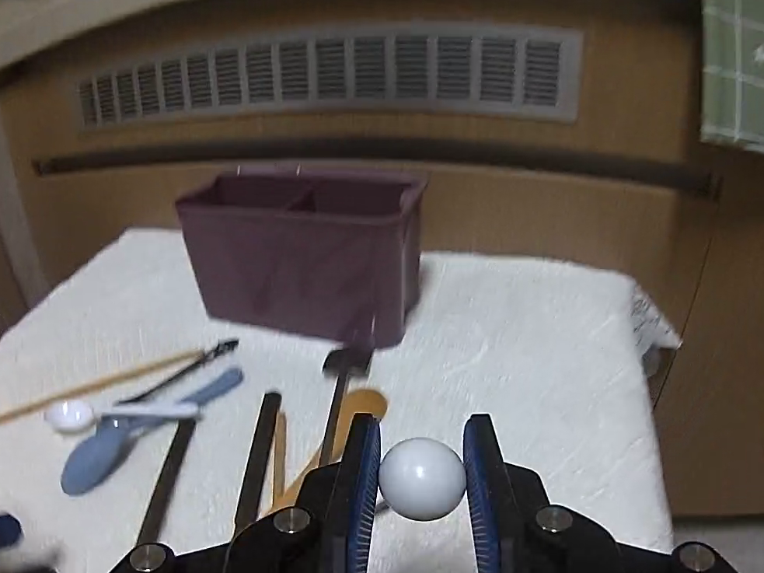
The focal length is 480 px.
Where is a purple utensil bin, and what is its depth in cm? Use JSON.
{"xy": [308, 253], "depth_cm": 32.3}
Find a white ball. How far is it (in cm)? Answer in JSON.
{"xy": [421, 474], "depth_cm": 10.7}
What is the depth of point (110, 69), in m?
0.427
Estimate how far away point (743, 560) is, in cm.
64.0
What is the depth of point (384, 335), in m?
0.351
